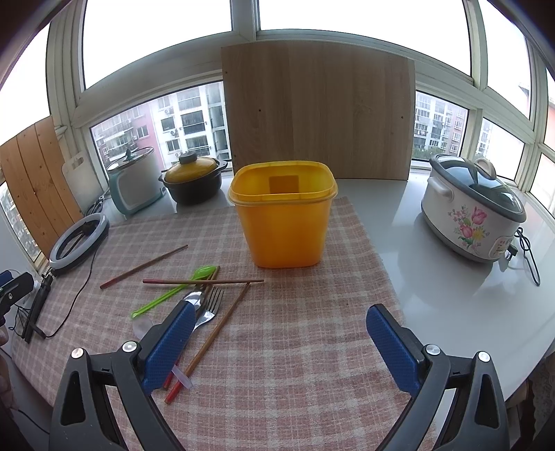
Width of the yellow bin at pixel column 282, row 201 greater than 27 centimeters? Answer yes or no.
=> No.
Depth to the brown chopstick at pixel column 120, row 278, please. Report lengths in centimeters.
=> About 33.9 centimeters.
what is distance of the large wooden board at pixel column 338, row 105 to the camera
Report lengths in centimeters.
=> About 47.2 centimeters.
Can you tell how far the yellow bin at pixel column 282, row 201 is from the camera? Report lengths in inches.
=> About 9.8 inches.
